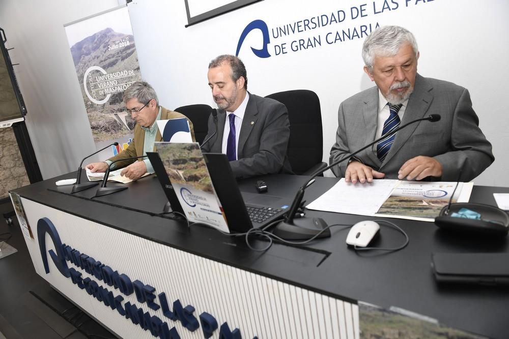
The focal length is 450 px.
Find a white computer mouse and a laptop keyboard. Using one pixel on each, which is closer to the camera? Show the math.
White computer mouse: at (362, 233), depth: about 95.4 cm
Laptop keyboard: at (261, 213), depth: about 118.6 cm
Depths: 95.4 < 118.6
Answer: white computer mouse
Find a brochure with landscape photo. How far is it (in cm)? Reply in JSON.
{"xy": [192, 183], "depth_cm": 108.1}
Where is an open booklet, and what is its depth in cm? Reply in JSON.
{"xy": [393, 197], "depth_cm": 116.1}
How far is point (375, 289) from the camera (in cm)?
81.2
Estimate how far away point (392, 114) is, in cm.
153.6
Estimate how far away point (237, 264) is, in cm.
98.8
